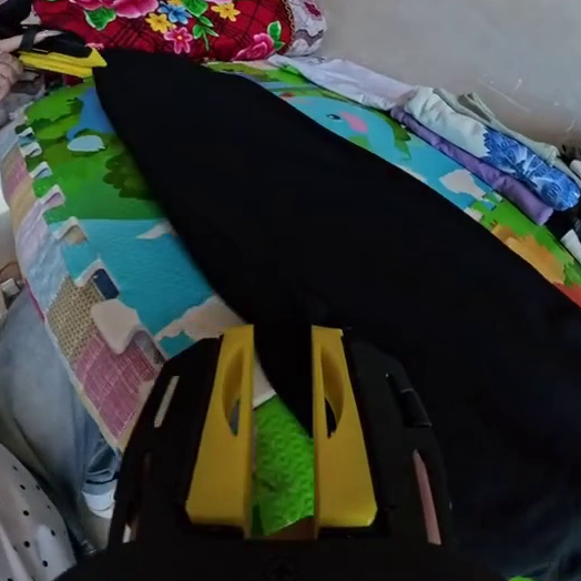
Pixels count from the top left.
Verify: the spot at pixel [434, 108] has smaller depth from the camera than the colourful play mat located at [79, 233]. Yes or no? no
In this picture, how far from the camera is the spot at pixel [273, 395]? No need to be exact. Close to 229 mm.
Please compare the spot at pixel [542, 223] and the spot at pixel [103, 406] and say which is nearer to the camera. The spot at pixel [103, 406] is closer.
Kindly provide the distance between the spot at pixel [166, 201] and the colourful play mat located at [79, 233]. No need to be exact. Around 112 mm, point to point.
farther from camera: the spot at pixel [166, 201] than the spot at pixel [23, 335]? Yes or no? no
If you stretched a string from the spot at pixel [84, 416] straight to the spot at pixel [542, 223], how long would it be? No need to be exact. About 1060 mm apart.
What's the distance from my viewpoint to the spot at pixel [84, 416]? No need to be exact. Around 443 mm.
